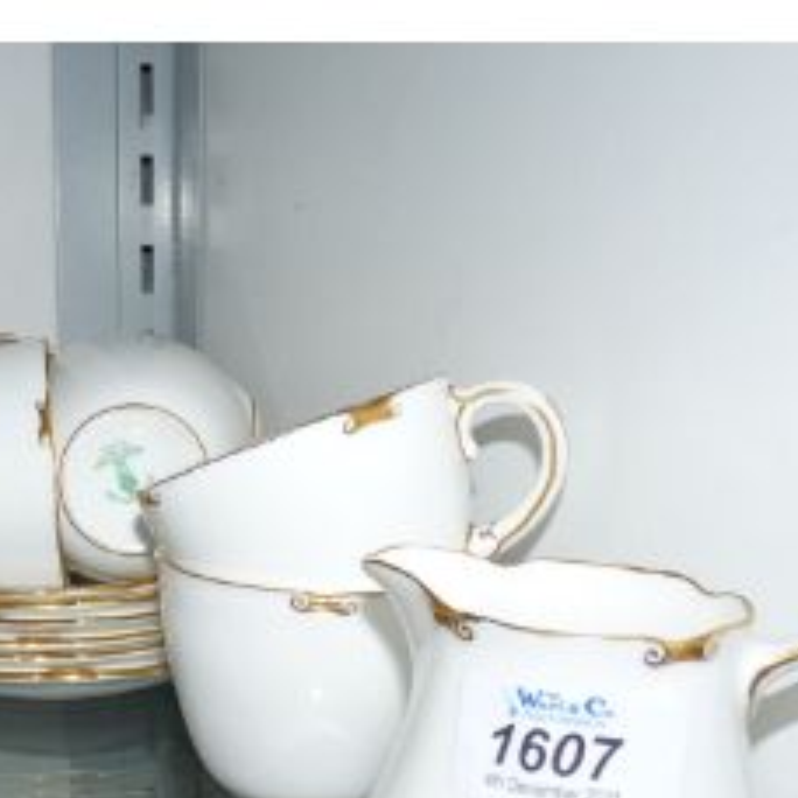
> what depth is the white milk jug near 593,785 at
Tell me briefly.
0.369 meters.
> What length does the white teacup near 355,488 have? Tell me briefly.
Around 0.108 meters, longest side.
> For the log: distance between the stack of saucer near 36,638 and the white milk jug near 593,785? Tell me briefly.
Estimated: 0.246 meters.
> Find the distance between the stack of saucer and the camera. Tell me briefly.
0.572 meters, roughly.
